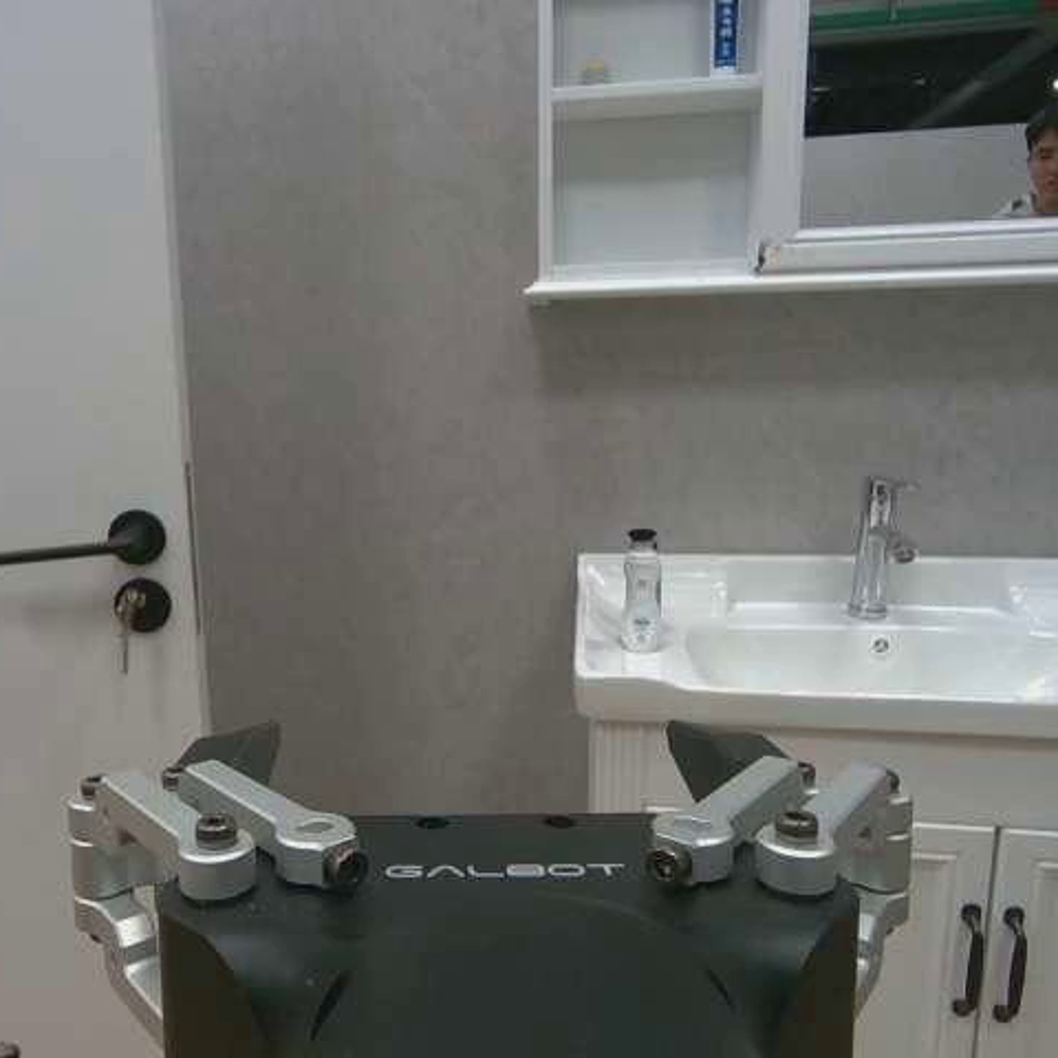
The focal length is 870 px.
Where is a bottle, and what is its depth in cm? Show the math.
Pixel: (640, 633)
Endpoints: (641, 530), (641, 651)
Size in the image = 651 - 530 = 121 px
Actual size ~ 14.6 cm
Depth = focal length * actual size / size in the image = 870 * 14.6 / 121 = 105.0 cm
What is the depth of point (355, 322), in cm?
127.7
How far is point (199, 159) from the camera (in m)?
1.265
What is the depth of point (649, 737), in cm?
85.7
